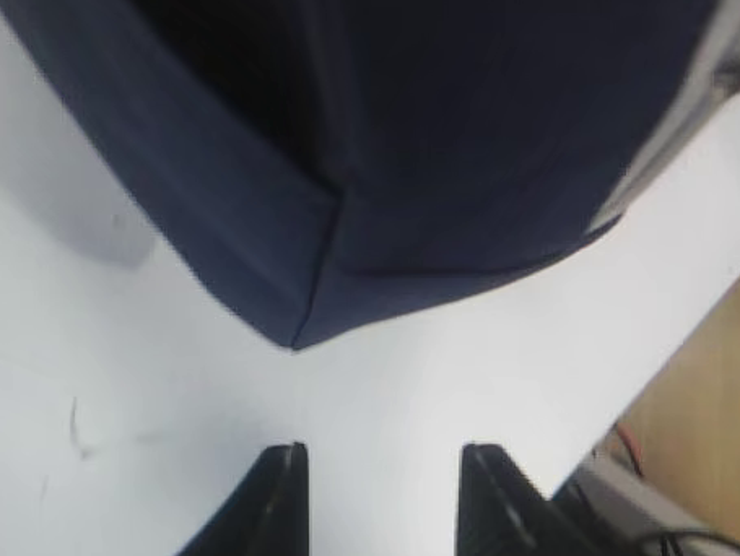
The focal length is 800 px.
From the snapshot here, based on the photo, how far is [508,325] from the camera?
284 millimetres

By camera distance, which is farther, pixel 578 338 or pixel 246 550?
pixel 578 338

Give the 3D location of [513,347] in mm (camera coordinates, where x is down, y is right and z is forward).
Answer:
(25, 51, 285)

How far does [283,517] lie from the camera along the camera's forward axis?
9.3cm

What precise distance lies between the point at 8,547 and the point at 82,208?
0.103 m

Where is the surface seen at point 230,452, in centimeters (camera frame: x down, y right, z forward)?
(5.6, -4.5, 25.6)

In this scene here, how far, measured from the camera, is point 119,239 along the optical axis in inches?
9.74

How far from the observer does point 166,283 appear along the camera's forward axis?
0.251 meters

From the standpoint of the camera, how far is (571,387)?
291mm

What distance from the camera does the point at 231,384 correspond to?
10.09 inches

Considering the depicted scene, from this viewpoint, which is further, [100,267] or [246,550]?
[100,267]

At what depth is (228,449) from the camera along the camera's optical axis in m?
0.256

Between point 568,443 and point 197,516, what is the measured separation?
0.134 metres

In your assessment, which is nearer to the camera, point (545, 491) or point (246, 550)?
point (246, 550)

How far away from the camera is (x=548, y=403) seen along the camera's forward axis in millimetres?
289

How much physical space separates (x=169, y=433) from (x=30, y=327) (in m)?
0.052

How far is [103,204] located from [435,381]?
12.3cm

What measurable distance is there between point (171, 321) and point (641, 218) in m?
0.175

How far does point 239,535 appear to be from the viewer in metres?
0.088

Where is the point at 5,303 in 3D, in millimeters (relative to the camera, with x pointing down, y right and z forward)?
(8, -108, 238)

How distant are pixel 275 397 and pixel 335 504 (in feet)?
0.137
